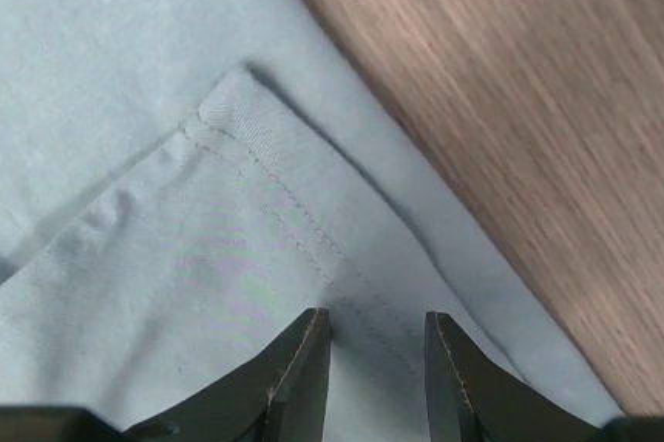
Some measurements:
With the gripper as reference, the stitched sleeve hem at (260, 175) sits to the left.
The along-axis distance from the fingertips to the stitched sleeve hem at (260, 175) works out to 3 cm.
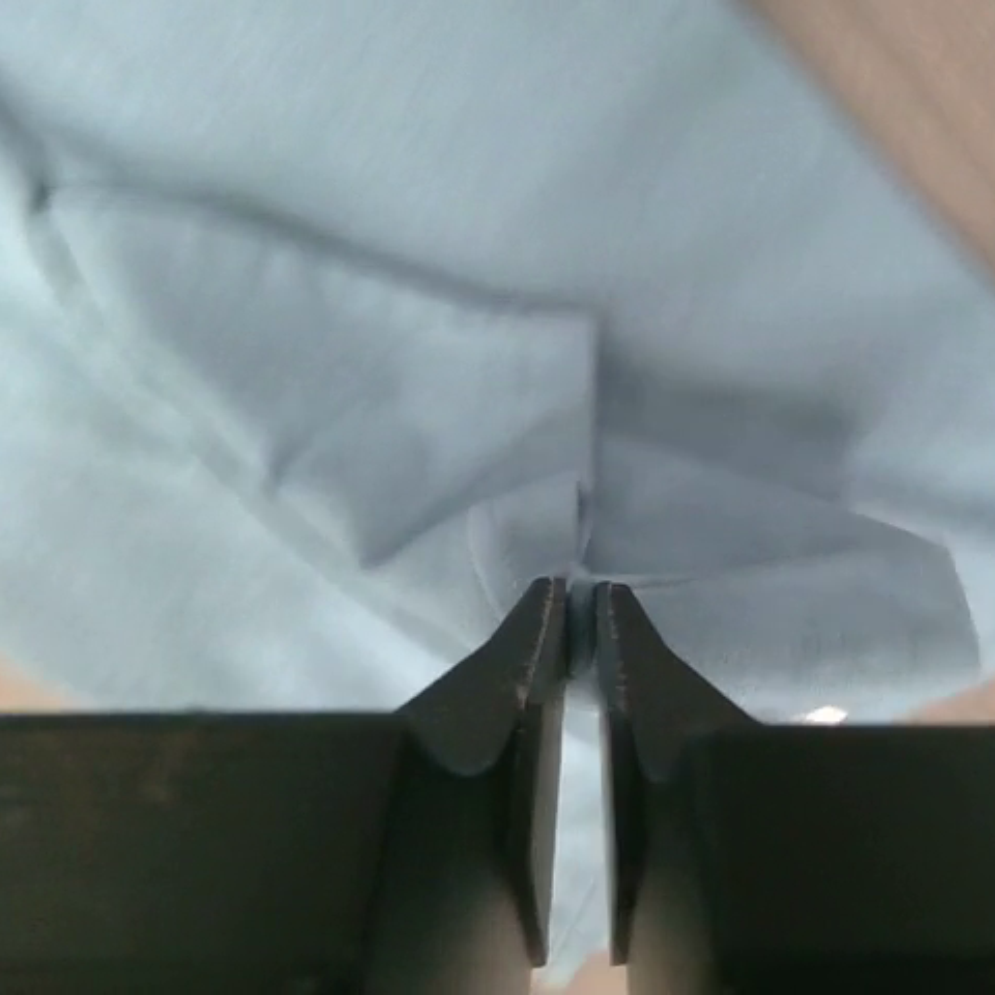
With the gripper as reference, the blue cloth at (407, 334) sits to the left.
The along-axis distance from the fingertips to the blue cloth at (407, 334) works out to 8 cm.
